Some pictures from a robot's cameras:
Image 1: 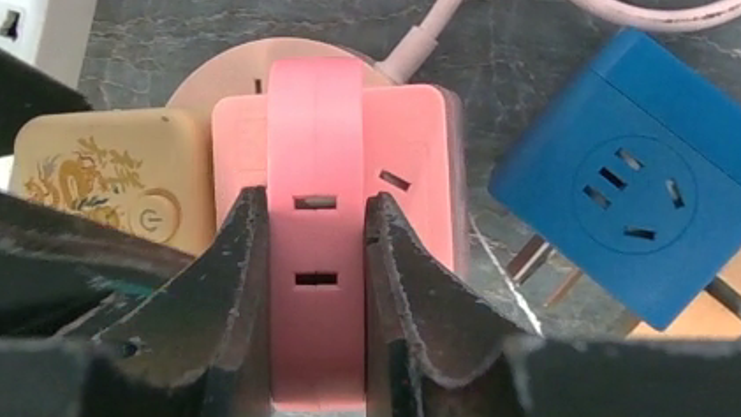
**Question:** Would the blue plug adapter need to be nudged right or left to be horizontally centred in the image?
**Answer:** left

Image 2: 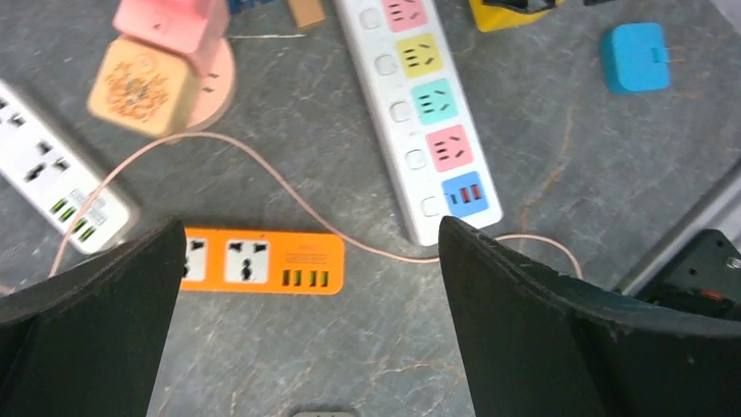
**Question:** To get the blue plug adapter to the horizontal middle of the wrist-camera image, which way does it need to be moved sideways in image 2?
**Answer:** left

